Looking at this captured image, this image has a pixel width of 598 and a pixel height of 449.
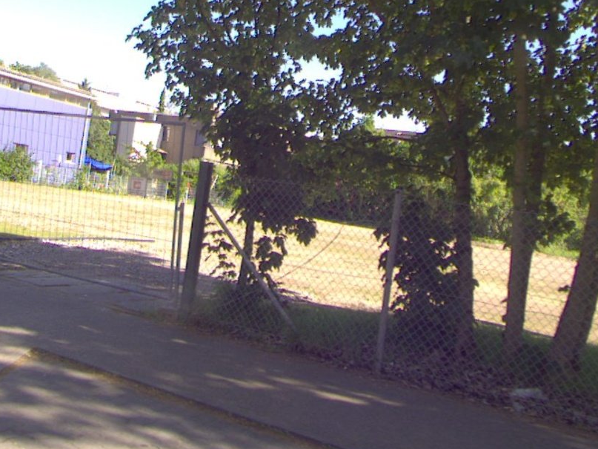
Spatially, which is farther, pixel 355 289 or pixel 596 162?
pixel 355 289

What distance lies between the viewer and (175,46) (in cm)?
844

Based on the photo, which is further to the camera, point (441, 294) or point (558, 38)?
point (441, 294)

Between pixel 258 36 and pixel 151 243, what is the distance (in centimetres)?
790

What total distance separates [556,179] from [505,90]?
3.97 ft

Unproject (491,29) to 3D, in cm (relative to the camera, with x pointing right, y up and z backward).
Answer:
(151, 149, -590)

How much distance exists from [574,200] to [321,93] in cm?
356

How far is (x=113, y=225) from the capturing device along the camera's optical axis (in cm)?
1873

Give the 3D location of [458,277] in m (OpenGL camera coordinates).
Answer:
(1.58, -0.51, -7.57)

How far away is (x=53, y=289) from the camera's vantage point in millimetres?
8580

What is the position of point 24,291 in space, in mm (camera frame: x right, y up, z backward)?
(-3120, -731, -8101)

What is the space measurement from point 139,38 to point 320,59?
7.75ft

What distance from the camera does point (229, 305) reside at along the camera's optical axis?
7864mm

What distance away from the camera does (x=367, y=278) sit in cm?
1586

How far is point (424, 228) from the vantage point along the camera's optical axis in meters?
7.19

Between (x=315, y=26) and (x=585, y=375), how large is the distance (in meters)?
4.97

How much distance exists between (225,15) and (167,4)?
2.69 feet

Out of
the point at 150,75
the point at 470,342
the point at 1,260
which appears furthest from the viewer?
the point at 1,260

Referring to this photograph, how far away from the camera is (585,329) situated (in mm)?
6575

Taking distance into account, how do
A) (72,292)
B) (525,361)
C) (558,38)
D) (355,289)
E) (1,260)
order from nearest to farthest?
(558,38) → (525,361) → (72,292) → (1,260) → (355,289)

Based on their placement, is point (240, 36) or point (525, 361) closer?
point (525, 361)

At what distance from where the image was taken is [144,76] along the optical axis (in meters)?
8.15

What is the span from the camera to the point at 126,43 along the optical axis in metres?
8.10
